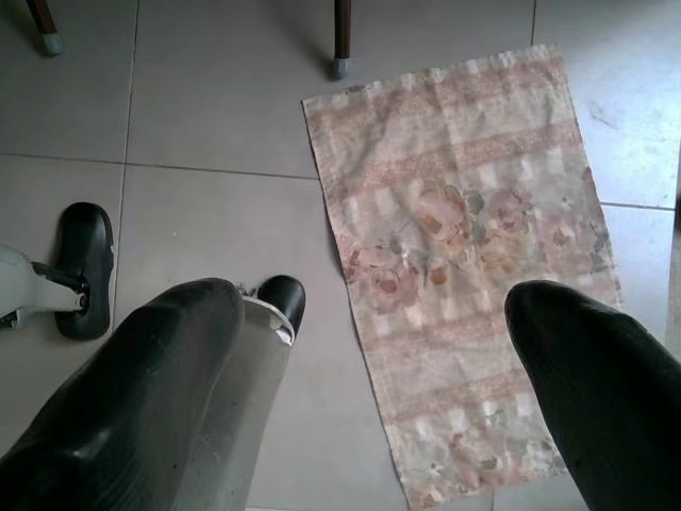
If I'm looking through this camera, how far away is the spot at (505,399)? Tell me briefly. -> The spot at (505,399) sits about 0.635 meters away.
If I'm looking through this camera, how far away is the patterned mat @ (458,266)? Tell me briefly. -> The patterned mat @ (458,266) sits about 0.633 meters away.
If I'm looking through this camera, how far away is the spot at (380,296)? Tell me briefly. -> The spot at (380,296) sits about 0.630 meters away.
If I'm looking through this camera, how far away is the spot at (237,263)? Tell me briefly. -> The spot at (237,263) sits about 0.627 meters away.
